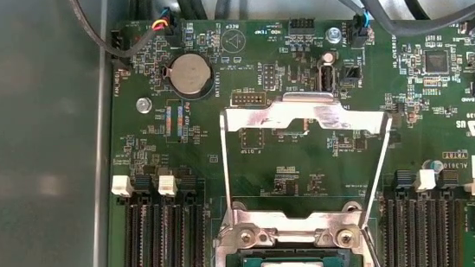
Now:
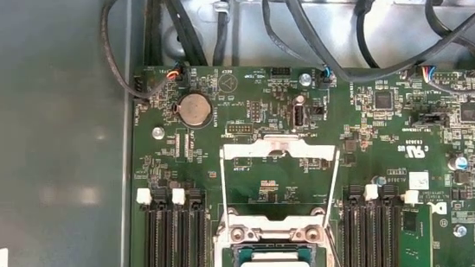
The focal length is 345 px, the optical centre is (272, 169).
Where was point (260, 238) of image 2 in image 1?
[276, 242]
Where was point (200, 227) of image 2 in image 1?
[197, 227]
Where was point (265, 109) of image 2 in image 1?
[281, 74]
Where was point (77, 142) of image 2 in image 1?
[14, 103]
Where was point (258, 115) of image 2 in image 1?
[272, 81]
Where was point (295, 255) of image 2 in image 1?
[319, 266]
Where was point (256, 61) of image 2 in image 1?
[270, 15]
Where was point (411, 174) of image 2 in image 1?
[474, 157]
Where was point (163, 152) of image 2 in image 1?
[151, 130]
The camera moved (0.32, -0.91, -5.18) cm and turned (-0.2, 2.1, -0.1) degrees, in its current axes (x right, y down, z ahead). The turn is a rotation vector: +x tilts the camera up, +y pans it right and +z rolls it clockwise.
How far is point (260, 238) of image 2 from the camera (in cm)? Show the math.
In image 1: (276, 242)
Lens distortion: small
Without the rotation = (276, 242) rotated by (0.2, -2.1, 0.1) degrees = (263, 241)
Disparity in x = 263 − 260 = 3 px, too small to triangulate
Estimated depth ≈ 21.6 cm
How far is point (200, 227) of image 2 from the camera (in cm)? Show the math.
In image 1: (197, 227)
Lens distortion: small
Without the rotation = (197, 227) rotated by (0.2, -2.1, 0.1) degrees = (184, 226)
Disparity in x = 184 − 200 = -16 px
Pixels from centre = 184 − 272 = -88 px
Depth = (focal length × move right − pixels from centre × move ahead) / disparity = (345 × 0.32 − (-88) × (-5.18)) / (-16) = (110.4 − 455.84) / (-16) = -345.44 / (-16) = 21.6 cm
